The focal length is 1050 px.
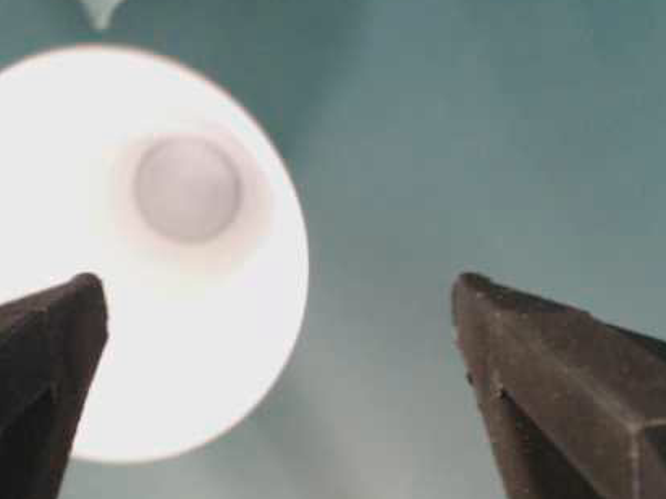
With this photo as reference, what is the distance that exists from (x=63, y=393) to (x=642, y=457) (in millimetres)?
79

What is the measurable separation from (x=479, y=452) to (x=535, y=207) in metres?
0.069

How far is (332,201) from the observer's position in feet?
0.886

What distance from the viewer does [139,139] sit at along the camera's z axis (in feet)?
0.863

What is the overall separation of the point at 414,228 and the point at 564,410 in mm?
166

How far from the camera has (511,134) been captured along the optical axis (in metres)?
0.262

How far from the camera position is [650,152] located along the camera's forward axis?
0.261m

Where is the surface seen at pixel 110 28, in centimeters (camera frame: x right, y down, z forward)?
(-5.6, -5.5, 26.3)

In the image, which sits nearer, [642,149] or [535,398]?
[535,398]

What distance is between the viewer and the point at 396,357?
0.918ft

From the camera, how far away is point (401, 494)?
29.0 cm

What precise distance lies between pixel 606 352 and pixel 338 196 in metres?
0.166

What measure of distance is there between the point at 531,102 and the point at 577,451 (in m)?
0.169

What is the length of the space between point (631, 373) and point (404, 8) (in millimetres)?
172

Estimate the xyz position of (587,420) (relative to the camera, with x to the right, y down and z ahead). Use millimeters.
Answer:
(24, 16, 99)

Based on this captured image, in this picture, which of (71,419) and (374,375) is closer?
(71,419)

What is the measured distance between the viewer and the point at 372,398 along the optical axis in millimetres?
283

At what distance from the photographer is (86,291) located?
0.479 ft

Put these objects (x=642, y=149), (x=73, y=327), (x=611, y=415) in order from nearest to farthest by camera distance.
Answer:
(x=611, y=415) → (x=73, y=327) → (x=642, y=149)

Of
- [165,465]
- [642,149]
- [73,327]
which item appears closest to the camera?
[73,327]

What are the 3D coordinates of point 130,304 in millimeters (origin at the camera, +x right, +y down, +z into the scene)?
(-52, 14, 266)

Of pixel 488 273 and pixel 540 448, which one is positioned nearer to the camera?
pixel 540 448

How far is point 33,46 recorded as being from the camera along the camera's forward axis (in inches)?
10.46
